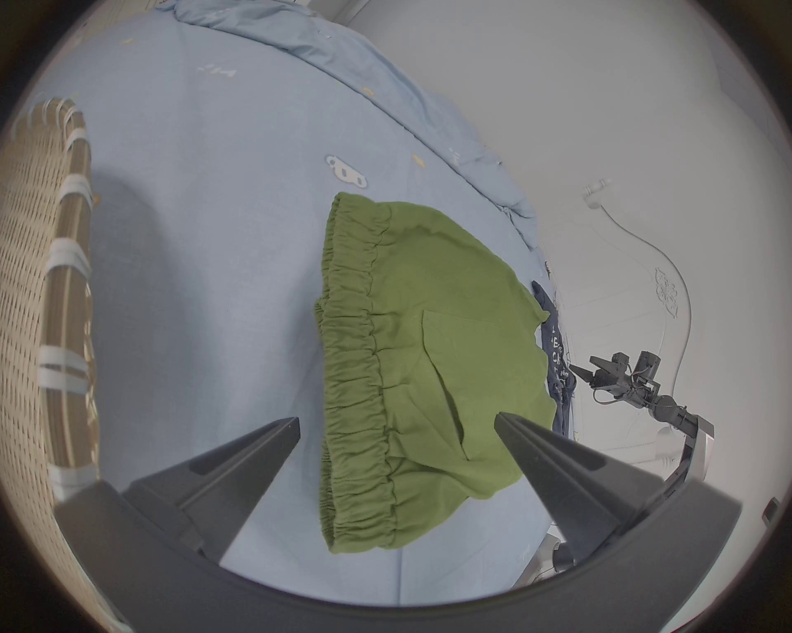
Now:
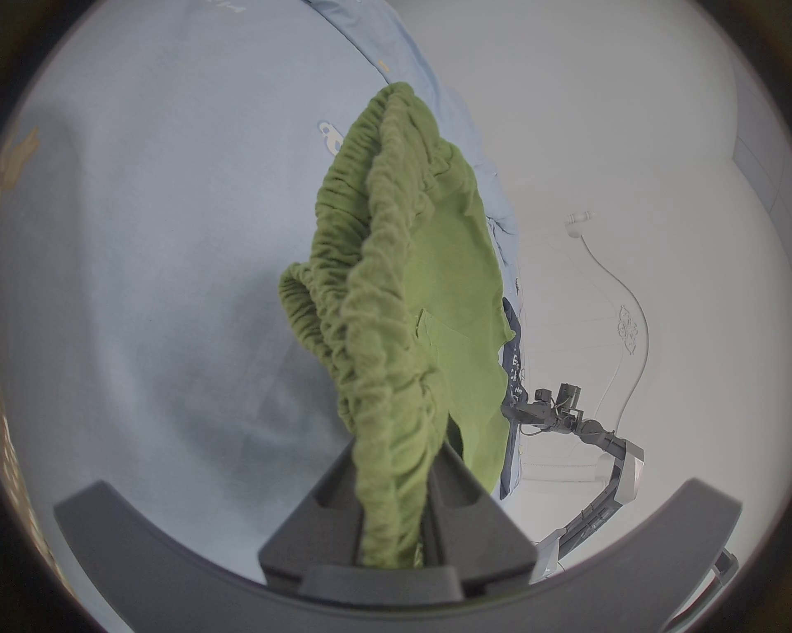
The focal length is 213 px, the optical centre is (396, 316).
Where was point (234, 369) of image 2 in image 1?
[290, 344]
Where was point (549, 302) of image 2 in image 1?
[582, 279]
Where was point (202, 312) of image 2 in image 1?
[264, 304]
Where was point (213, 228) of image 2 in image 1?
[264, 247]
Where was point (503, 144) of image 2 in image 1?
[504, 131]
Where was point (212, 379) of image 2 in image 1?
[274, 351]
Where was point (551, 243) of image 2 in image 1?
[573, 219]
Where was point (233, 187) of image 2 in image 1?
[272, 217]
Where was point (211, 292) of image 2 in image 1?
[269, 290]
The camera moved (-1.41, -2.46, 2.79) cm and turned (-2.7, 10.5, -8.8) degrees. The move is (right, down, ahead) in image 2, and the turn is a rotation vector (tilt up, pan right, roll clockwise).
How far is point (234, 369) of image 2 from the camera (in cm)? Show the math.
Same point in image 1: (290, 344)
Lens distortion: too large to triangulate
Depth ≈ 8.1 cm
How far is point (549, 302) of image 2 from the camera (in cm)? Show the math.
Same point in image 1: (582, 279)
Lens distortion: too large to triangulate
Depth ≈ 95.8 cm
